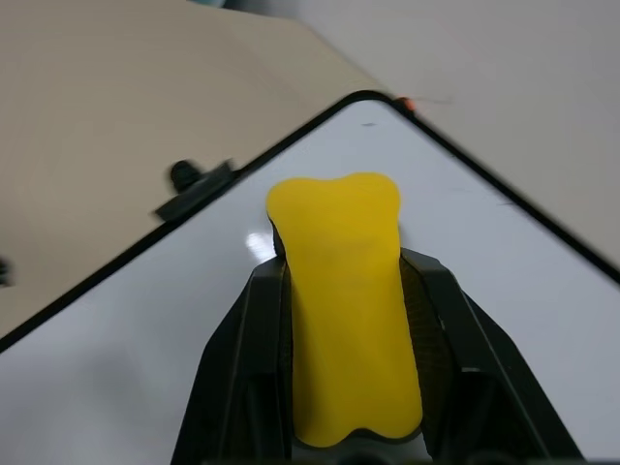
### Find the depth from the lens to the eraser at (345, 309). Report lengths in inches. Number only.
3.6

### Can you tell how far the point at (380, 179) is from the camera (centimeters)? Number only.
11.4

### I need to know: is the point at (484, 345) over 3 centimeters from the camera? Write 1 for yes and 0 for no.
1

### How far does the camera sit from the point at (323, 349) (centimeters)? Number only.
8.8

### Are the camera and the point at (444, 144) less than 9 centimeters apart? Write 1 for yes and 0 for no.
0

